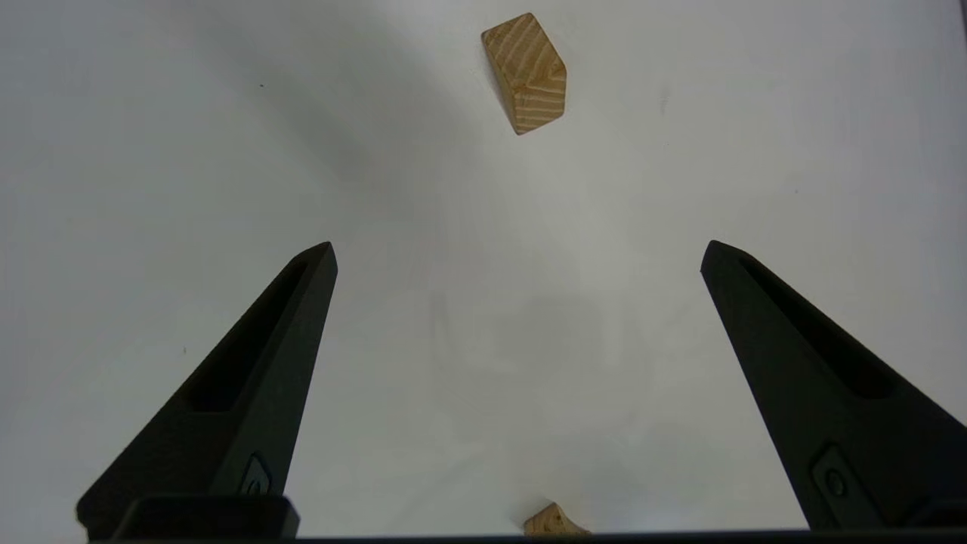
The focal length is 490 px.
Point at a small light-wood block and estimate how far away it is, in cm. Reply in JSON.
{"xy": [522, 54], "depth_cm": 20.6}
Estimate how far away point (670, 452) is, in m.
0.362
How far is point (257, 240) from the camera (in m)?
0.229
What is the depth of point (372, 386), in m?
0.279
